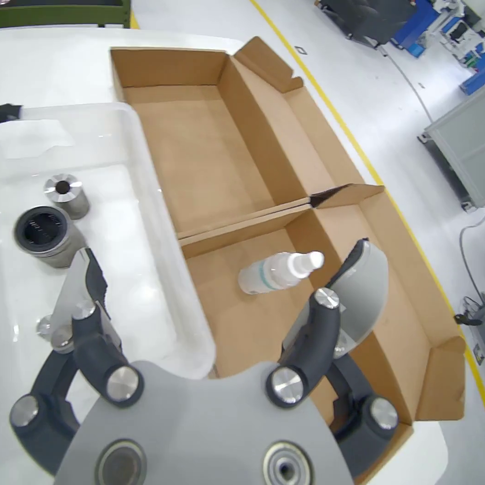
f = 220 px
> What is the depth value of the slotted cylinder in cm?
I'd say 24.4 cm.
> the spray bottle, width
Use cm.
I'd put it at 4.1 cm.
